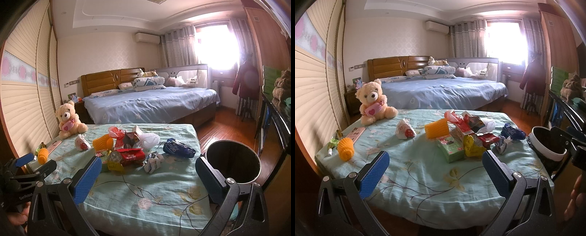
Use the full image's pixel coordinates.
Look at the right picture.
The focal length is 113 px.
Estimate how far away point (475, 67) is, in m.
2.289
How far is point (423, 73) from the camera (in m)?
2.142
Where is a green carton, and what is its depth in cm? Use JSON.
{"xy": [450, 148], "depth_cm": 29.4}
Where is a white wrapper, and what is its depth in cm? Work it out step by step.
Pixel: (405, 130)
Opposite edges: (399, 120), (408, 138)
Apparent span = sqrt((408 - 399)^2 + (138 - 120)^2) = 20 px
Actual span ≈ 6.9 cm
Distance = focal length * actual span / apparent span = 113 * 6.9 / 20 = 39.0 cm
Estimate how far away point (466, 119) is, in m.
0.376
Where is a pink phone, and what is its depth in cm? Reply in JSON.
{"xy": [356, 133], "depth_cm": 40.3}
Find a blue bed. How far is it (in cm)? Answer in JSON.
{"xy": [440, 93], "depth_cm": 80.2}
